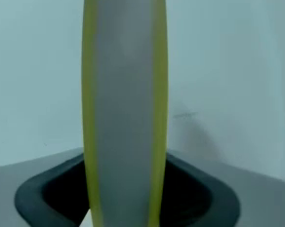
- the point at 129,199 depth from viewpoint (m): 0.083
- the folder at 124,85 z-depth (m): 0.064
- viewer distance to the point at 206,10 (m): 0.378
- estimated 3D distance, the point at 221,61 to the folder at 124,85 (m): 0.444
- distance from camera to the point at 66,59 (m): 0.410
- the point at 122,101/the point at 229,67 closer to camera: point at 122,101
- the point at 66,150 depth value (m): 0.456
